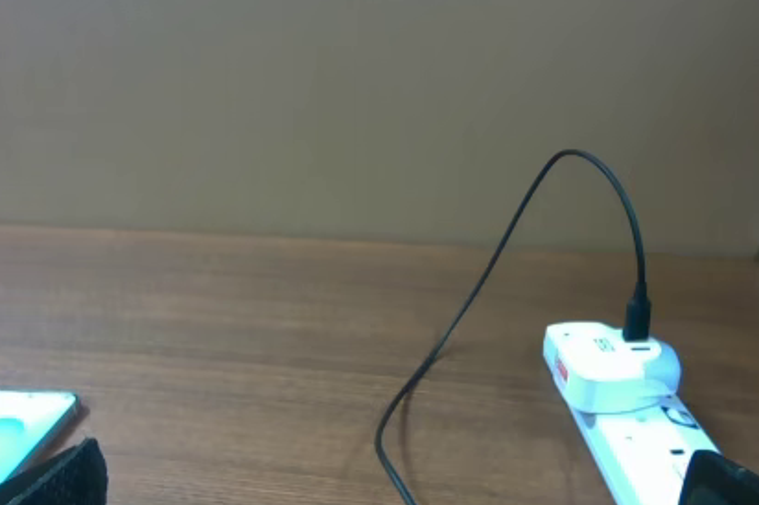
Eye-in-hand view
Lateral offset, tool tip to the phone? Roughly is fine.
Left: 24 centimetres

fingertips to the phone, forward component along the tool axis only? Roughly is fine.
About 22 centimetres

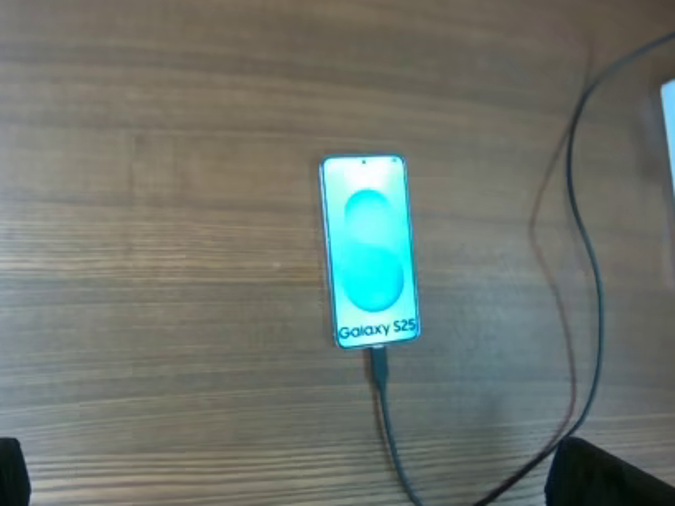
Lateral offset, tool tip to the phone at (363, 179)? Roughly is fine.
Right: 5 centimetres

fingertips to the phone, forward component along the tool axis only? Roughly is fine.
About 34 centimetres

